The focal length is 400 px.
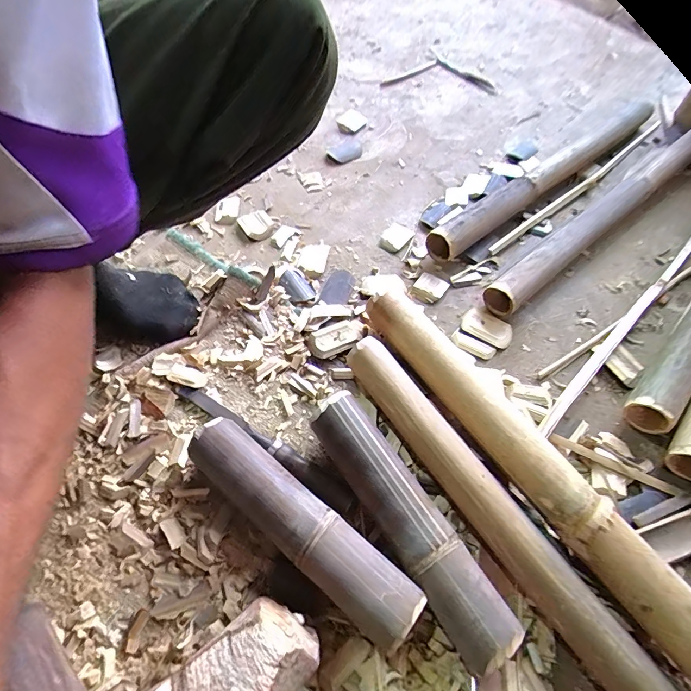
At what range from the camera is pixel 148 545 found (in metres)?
0.394

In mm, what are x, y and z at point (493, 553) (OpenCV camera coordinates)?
(145, 204, 388)

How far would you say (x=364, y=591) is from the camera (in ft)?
1.068

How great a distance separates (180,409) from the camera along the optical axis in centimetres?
47.1

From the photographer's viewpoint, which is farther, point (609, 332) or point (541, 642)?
point (609, 332)

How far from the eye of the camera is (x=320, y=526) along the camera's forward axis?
1.166 ft

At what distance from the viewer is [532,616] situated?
0.376 meters

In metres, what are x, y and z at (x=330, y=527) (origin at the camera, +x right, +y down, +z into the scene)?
(-0.014, 0.164, 0.357)

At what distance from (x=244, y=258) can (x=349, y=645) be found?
0.497 m

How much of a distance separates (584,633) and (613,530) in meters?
0.088

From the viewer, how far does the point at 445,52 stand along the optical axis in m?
0.948

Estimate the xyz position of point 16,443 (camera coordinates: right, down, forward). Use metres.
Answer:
(-0.165, 0.049, 0.198)

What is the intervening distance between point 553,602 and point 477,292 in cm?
38.1

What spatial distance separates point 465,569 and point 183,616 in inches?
10.31

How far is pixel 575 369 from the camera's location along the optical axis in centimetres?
51.8

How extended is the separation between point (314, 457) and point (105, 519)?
223 millimetres

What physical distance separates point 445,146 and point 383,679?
81.5 centimetres

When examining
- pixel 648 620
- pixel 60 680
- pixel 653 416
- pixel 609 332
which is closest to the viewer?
pixel 60 680

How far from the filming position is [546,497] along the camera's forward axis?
377 millimetres

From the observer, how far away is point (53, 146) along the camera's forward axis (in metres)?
0.189

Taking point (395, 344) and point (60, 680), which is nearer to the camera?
point (60, 680)

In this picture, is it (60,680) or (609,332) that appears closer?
(60,680)

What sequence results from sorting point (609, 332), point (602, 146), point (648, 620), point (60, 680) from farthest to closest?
point (602, 146), point (609, 332), point (648, 620), point (60, 680)
